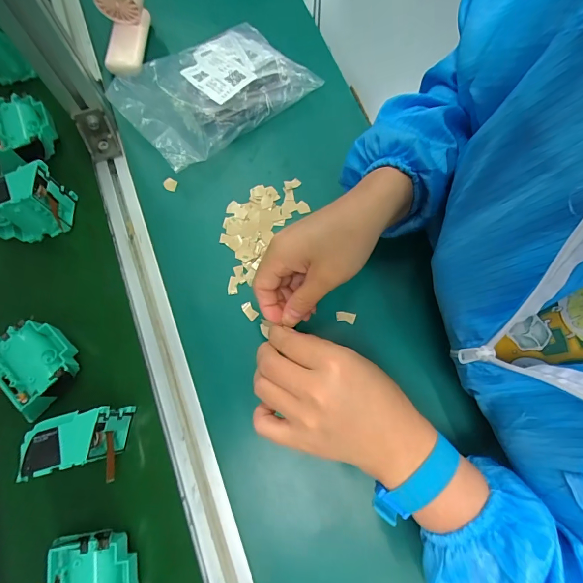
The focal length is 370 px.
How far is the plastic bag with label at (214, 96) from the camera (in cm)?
44.0
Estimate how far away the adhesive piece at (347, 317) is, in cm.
39.3
